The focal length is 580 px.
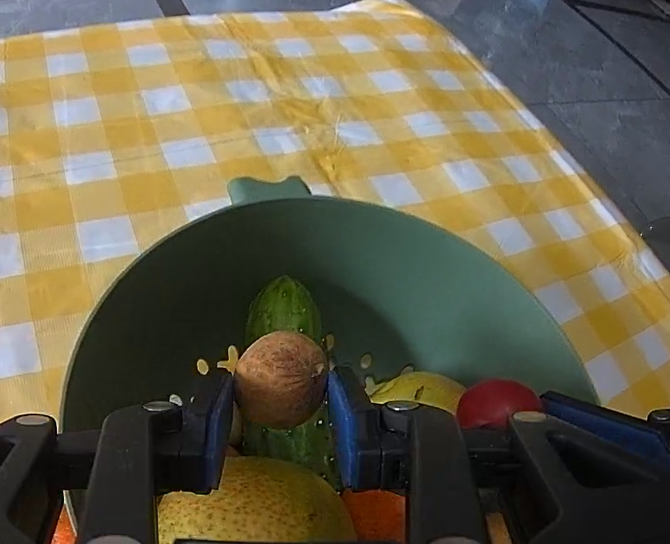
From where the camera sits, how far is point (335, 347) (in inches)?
11.01

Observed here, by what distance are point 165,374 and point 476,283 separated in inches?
5.27

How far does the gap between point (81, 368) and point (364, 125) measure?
0.968ft

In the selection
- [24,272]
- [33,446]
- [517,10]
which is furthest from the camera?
[517,10]

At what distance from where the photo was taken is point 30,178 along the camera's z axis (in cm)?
29.8

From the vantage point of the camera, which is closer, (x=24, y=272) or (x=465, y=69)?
(x=24, y=272)

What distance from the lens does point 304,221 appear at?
0.778ft

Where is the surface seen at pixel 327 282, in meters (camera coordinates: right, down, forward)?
(-0.003, 0.005, 0.259)

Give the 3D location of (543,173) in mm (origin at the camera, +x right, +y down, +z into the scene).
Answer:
(166, -76, 437)

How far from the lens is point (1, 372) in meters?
0.228

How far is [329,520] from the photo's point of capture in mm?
145

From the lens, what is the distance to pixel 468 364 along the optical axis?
0.850ft

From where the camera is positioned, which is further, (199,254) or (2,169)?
(2,169)

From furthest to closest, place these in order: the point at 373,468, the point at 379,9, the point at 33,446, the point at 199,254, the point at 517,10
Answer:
1. the point at 517,10
2. the point at 379,9
3. the point at 199,254
4. the point at 373,468
5. the point at 33,446

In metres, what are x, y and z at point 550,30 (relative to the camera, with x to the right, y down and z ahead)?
(0.734, -0.792, 1.739)

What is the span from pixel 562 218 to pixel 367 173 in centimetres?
15.4

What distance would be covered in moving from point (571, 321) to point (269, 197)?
0.713 ft

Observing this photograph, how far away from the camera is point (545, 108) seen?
1.361 meters

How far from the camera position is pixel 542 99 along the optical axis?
1387 millimetres

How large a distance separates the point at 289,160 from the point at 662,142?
1.529 meters

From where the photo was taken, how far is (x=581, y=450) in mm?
88

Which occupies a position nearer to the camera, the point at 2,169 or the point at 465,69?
the point at 2,169

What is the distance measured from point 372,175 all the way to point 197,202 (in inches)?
4.70
